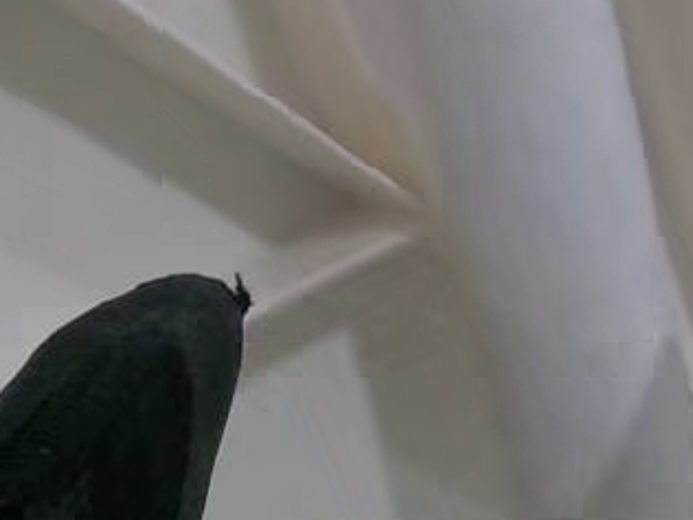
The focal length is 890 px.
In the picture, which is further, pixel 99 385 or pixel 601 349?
pixel 601 349

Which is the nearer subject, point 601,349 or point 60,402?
point 60,402

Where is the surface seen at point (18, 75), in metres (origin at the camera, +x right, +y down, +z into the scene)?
(-0.046, -0.026, 0.129)

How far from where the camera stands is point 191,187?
142 mm

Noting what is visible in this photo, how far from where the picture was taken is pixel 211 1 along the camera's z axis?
0.14 m

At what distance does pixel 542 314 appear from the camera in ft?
0.37

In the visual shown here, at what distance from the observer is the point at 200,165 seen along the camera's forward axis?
142 millimetres

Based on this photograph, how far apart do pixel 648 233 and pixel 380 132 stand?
4.0 cm

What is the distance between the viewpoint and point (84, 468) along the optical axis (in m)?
0.07

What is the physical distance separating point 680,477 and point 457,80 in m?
0.06

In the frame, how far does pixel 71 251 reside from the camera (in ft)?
0.45

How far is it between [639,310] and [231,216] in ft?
0.21

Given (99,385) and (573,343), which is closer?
(99,385)

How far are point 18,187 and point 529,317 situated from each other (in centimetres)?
7.4

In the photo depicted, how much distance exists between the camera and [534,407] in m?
0.12

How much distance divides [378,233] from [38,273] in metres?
0.05

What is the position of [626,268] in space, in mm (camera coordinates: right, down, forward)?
(36, 1, 113)

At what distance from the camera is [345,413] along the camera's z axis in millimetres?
162

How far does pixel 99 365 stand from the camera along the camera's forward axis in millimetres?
79

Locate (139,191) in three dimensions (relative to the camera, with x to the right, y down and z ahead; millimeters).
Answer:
(-31, -11, 140)
